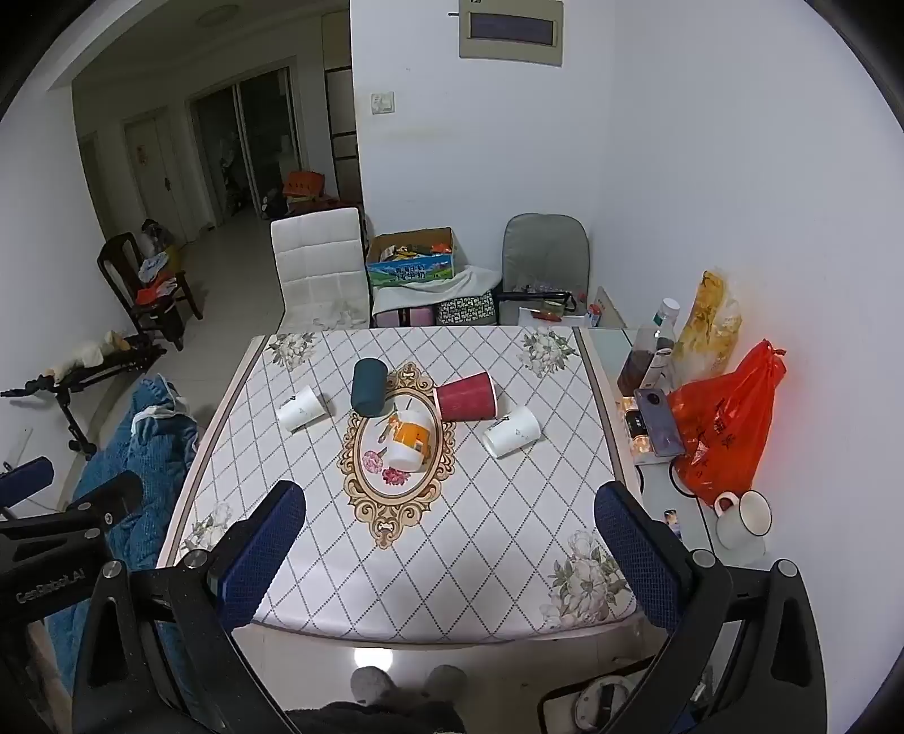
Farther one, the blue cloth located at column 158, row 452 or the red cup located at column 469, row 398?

the blue cloth

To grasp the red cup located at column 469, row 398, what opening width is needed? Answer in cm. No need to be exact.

11 cm

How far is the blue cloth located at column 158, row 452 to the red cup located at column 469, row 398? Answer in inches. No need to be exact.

40 in

